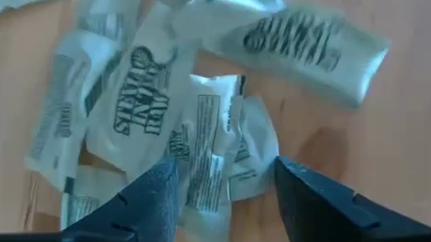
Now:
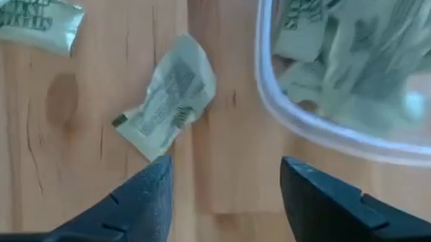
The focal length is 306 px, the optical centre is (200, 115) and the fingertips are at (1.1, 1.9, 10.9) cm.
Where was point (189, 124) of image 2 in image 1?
out of view
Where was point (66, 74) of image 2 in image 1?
[335, 133]
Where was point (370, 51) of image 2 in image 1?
out of view
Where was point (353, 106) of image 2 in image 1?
out of view
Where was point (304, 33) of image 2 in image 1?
out of view
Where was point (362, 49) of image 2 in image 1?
out of view
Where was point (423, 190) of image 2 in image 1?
out of view
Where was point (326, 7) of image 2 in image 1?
out of view
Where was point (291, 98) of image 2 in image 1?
out of view
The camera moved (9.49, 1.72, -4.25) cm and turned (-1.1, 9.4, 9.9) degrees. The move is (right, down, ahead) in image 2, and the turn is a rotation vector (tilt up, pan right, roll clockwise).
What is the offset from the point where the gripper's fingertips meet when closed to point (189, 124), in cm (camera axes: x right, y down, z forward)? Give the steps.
Match in image 1: out of view, so can't triangulate
Estimated depth ≈ 15.2 cm
Right of the camera = (x - centre x) * depth / focal length = (189 - 200) * 15.2 / 306 = -0.5 cm
Down from the camera = (y - centre y) * depth / focal length = (124 - 115) * 15.2 / 306 = 0.4 cm
Offset = (right, down, depth) - fingertips = (-0.5, 0.4, 15.2) - (1.1, 1.9, 10.9) = (-1.6, -1.5, 4.3) cm
Would closing now pinch that exact spot? no
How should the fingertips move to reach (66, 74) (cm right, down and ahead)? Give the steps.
Match in image 1: (335, 133)
Lens distortion: small
With the camera's turn undone = (335, 133) rotated by (1.1, -9.4, -9.9) degrees = (279, 108)
Disparity in x = 279 - 66 = 213 px
Pixels from centre = 279 - 200 = 79 px
Depth = (focal length * move right - pixels from centre * move ahead) / disparity = (306 * 9.49 - 79 * (-4.25)) / 213 = (2903.94 - (-335.75)) / 213 = 3239.69 / 213 = 15.2 cm
Right of the camera = (x - centre x) * depth / focal length = (66 - 200) * 15.2 / 306 = -6.7 cm
Down from the camera = (y - centre y) * depth / focal length = (74 - 115) * 15.2 / 306 = -2.0 cm
Offset = (right, down, depth) - fingertips = (-6.7, -2.0, 15.2) - (1.1, 1.9, 10.9) = (-7.8, -3.9, 4.3) cm
Would closing now pinch that exact spot? no
